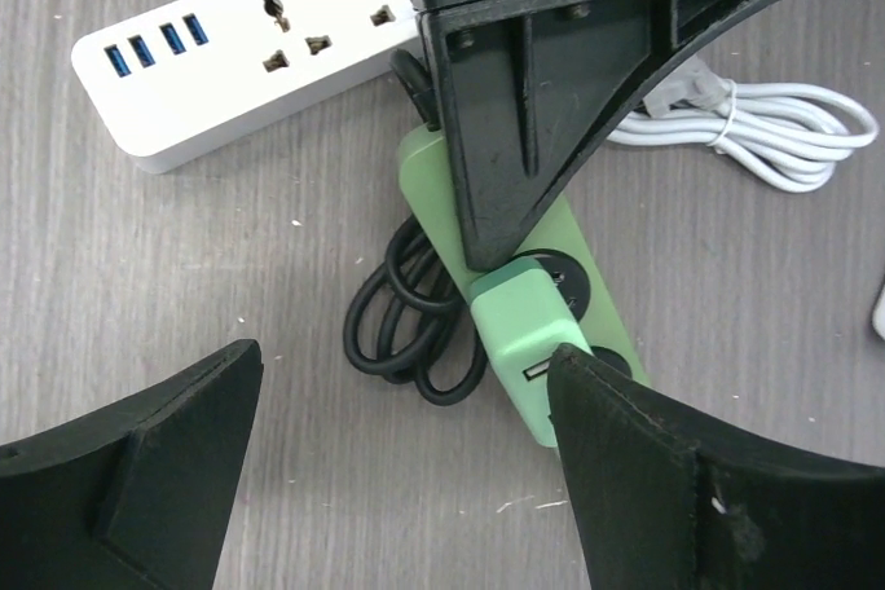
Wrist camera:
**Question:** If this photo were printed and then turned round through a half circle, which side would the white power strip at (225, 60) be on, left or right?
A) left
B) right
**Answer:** B)

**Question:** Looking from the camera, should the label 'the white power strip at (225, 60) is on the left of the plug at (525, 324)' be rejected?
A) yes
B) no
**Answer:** B)

